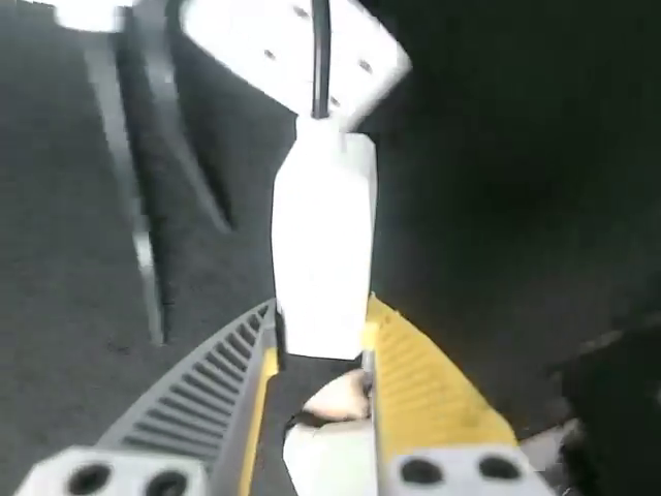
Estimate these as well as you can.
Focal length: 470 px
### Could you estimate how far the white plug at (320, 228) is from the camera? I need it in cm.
10.6 cm

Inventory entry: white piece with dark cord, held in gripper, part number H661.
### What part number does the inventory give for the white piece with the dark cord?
The inventory lists its part number as H661.

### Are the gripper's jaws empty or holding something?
Holding something

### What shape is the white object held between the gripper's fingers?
A long block with a tapered top

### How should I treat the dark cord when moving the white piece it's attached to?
Hold the white piece; don't yank the cord

